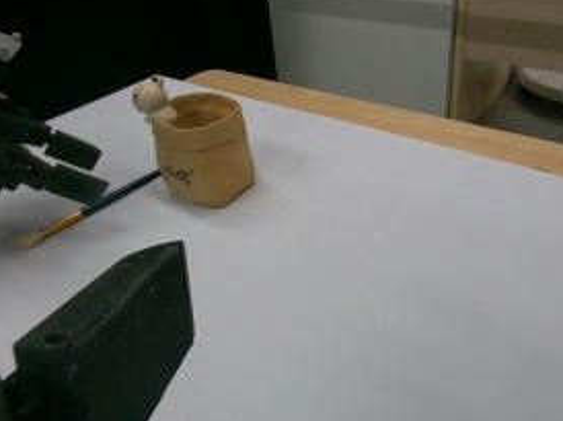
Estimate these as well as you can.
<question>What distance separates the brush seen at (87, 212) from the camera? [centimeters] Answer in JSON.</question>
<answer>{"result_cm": 39.3}</answer>
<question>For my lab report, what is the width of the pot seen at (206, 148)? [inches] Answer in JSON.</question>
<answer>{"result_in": 3.1}</answer>
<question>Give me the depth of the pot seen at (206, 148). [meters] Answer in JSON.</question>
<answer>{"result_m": 0.354}</answer>
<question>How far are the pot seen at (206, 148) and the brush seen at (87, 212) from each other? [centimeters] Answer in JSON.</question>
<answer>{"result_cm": 13.4}</answer>
